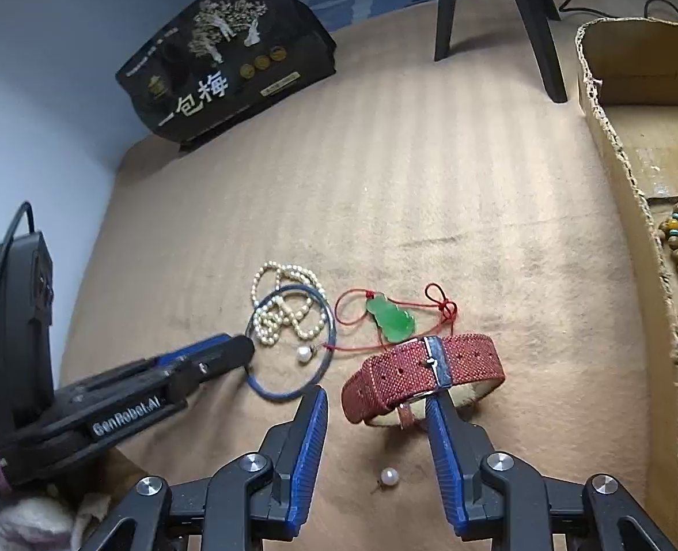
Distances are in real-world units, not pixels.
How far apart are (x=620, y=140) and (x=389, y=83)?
197 mm

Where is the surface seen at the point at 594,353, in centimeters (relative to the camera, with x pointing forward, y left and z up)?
(12.3, -11.1, -3.2)

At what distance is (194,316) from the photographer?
10.79 inches

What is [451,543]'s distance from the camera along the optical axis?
0.119 m

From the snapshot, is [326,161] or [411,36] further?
[411,36]

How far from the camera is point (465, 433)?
0.281ft

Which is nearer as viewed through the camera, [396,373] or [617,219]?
[396,373]

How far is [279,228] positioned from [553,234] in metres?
0.186

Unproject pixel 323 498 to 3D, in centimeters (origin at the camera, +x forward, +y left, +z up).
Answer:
(15.9, 1.1, -11.6)

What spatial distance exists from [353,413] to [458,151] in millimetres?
170

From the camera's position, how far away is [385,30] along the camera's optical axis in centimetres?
32.7

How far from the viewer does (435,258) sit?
18.5 cm

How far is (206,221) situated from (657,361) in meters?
0.347

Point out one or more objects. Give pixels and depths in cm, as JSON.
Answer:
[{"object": "loose pearl", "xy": [388, 477], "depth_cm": 14.5}, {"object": "green pendant", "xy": [393, 316], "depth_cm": 18.2}, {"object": "red watch strap", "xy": [419, 373], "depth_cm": 11.1}, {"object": "cardboard box", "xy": [637, 209], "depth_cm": 8.6}]

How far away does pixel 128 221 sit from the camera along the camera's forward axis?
1.477 feet

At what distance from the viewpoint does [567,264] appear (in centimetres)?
14.5

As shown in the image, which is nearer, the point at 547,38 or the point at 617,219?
the point at 617,219

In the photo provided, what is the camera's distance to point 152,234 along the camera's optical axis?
0.382 metres
